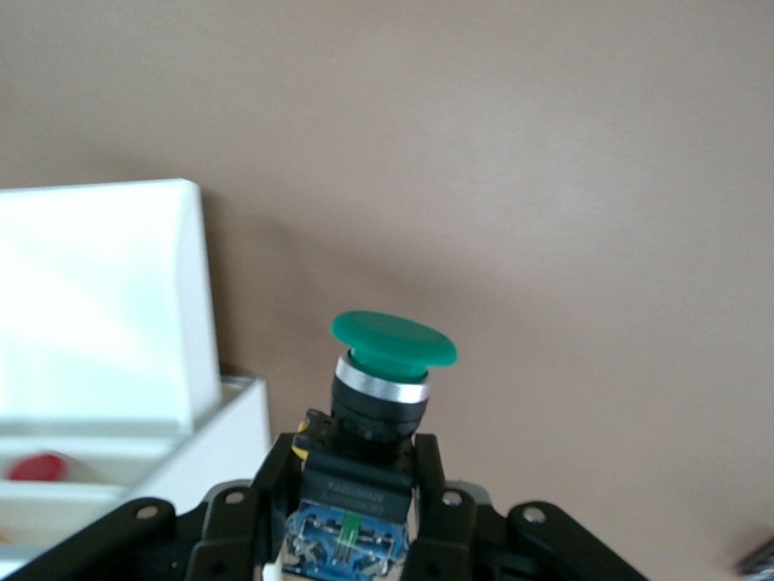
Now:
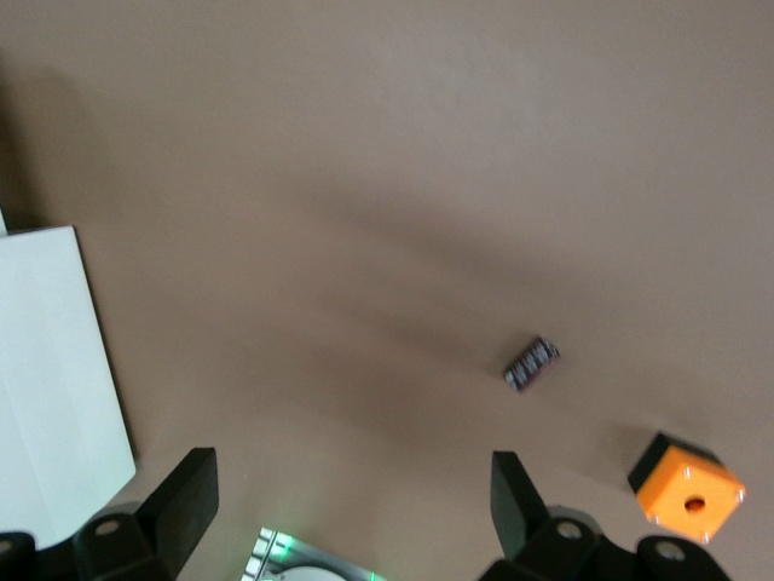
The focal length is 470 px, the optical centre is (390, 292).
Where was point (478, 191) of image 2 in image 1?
[738, 375]
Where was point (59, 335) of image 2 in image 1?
hidden
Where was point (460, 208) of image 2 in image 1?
[715, 391]
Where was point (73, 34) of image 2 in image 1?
[307, 186]
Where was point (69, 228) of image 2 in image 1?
[263, 378]
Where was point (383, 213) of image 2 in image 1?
[628, 390]
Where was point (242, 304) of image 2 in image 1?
[448, 470]
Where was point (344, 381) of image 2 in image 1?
hidden
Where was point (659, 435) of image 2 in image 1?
out of view
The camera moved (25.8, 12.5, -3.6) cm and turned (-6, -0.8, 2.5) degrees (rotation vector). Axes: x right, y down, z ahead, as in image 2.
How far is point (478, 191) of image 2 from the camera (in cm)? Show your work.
In image 1: (738, 375)
Lens distortion: small
With the camera's turn undone = (738, 375) rotated by (6, 0.8, -2.5) degrees = (746, 310)
Disparity in x = 746 - 478 = 268 px
Pixels from centre = 746 - 390 = 356 px
Depth = (focal length * move right - pixels from centre * move ahead) / disparity = (470 * 25.8 - 356 * (-3.6)) / 268 = (12126 - (-1281.6)) / 268 = 13407.6 / 268 = 50.0 cm
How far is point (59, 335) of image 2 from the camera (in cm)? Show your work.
In image 1: hidden, so can't triangulate
Estimated depth ≈ 53.7 cm
